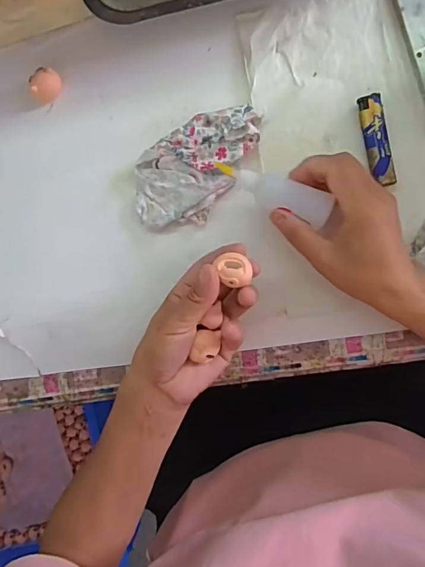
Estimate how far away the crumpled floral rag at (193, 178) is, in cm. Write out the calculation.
Edges: (246, 104), (151, 231)
Real size ~ 14.7 cm
Apparent size = sqrt((246 - 151)**2 + (231 - 104)**2) = 159 px
Focal length ~ 430 px
Distance = focal length * real size / apparent size = 430 * 14.7 / 159 = 39.8 cm
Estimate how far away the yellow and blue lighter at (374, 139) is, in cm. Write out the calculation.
Edges: (367, 95), (384, 186)
Real size ~ 8.3 cm
Apparent size = sqrt((384 - 367)**2 + (186 - 95)**2) = 93 px
Distance = focal length * real size / apparent size = 430 * 8.3 / 93 = 38.4 cm
